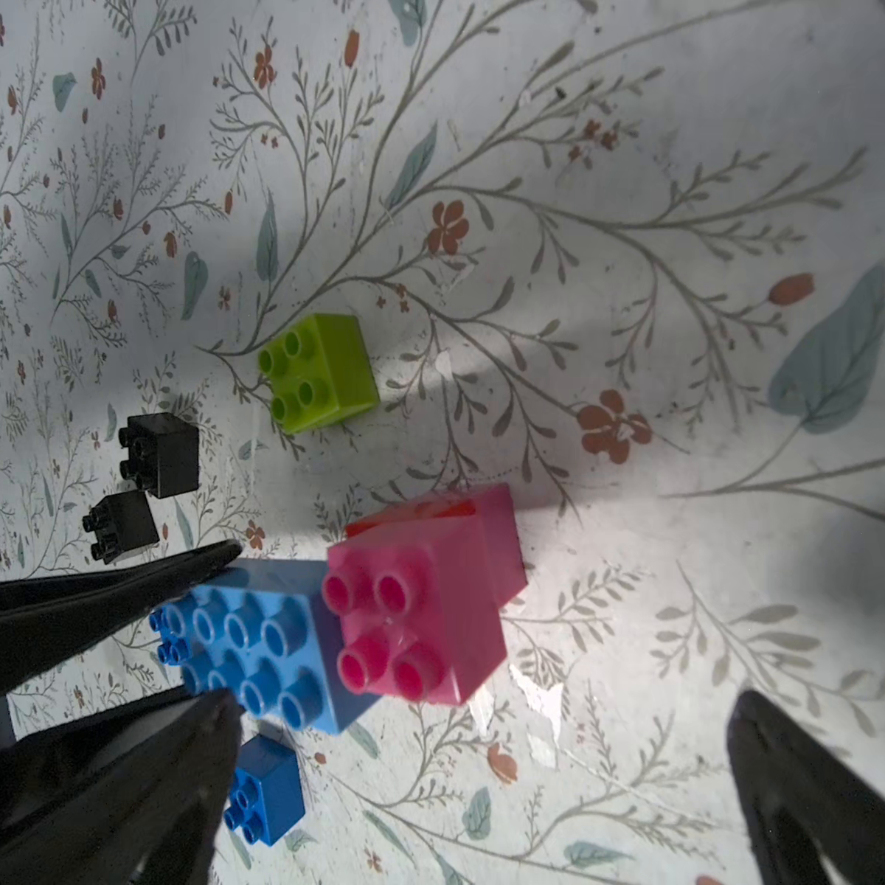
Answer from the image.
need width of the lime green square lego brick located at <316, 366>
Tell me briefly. Just about 3.7 cm.
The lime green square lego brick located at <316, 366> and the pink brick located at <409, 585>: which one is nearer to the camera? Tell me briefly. The pink brick, by the look of it.
